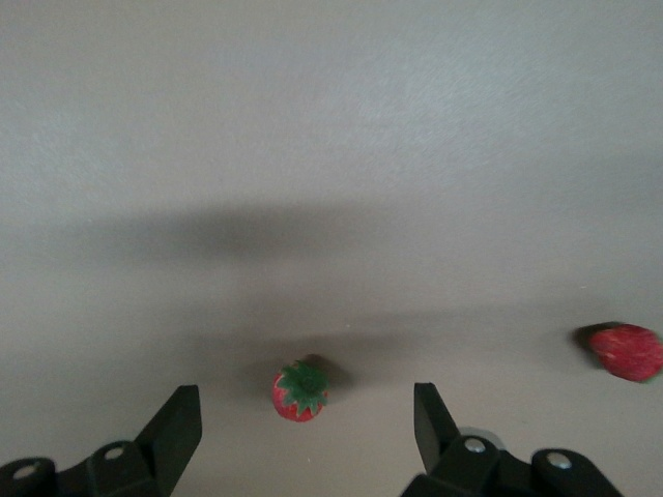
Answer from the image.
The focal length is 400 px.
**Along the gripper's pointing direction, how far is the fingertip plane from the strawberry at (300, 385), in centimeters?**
~5.8 cm.

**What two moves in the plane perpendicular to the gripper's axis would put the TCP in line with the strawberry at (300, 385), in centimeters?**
0.7 cm to the left, then 2.3 cm down.

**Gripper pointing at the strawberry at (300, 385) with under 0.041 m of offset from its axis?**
Yes.

